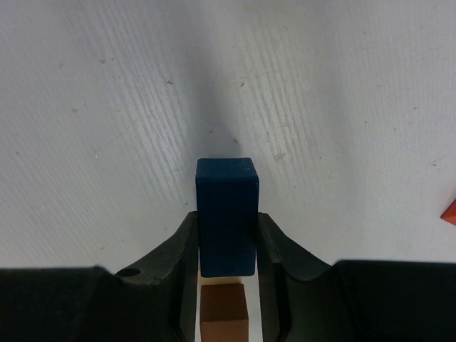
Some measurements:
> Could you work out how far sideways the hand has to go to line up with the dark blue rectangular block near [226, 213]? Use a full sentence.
To be in line with the dark blue rectangular block near [226, 213], the fingertips should slide 0.2cm left.
